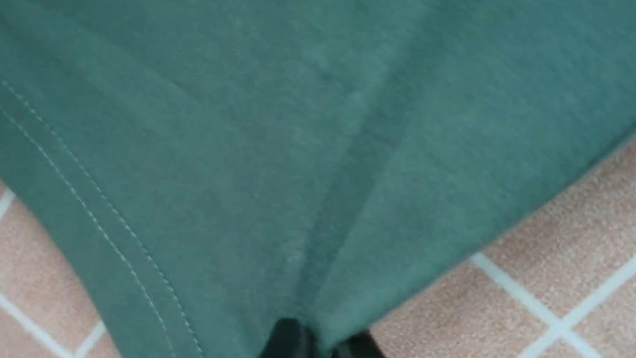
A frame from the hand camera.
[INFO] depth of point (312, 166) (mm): 146
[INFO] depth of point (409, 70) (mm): 136
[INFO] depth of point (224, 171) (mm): 153
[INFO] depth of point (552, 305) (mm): 134
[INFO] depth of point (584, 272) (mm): 131
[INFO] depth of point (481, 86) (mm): 133
